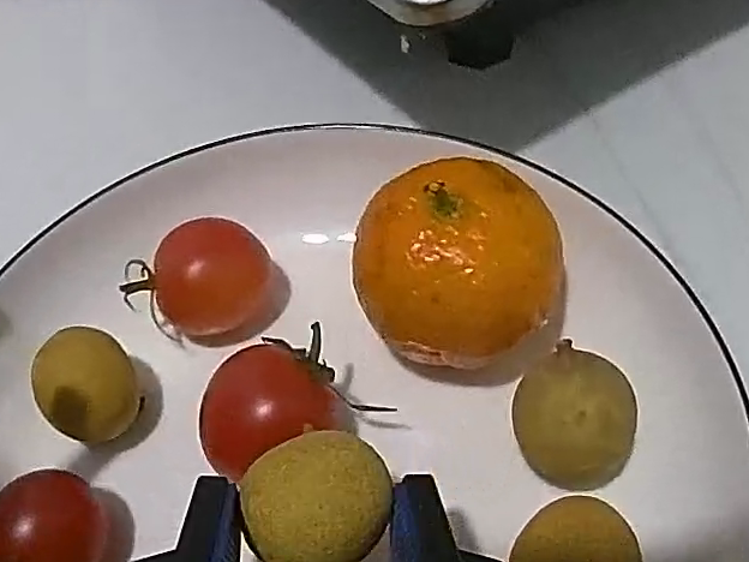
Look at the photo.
Suppose something hits the small yellow fruit seen at (x=319, y=495) on the side opposite the orange seen at (x=459, y=251). Does the small yellow fruit seen at (x=319, y=495) move right or left in the image?
a. right b. left
Answer: a. right
Poking the small yellow fruit seen at (x=319, y=495) so it drifts toward the orange seen at (x=459, y=251): right or left side, as the camera sees it?
a. left b. right
Answer: a. left
